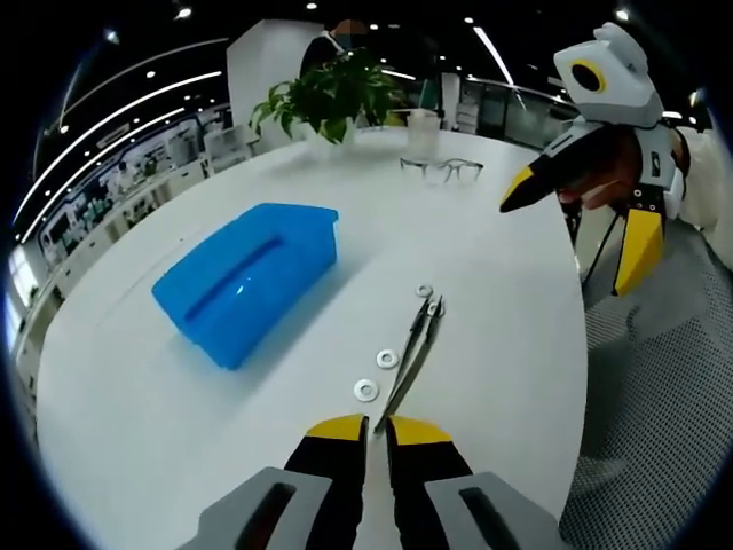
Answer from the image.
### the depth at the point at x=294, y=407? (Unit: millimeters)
133mm.

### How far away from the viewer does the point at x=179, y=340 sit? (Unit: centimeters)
16.6cm.

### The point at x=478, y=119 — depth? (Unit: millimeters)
4289mm.

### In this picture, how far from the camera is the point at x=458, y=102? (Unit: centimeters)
415.3cm.

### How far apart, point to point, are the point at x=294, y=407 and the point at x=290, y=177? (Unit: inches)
19.9in.

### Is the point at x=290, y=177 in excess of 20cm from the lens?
Yes.

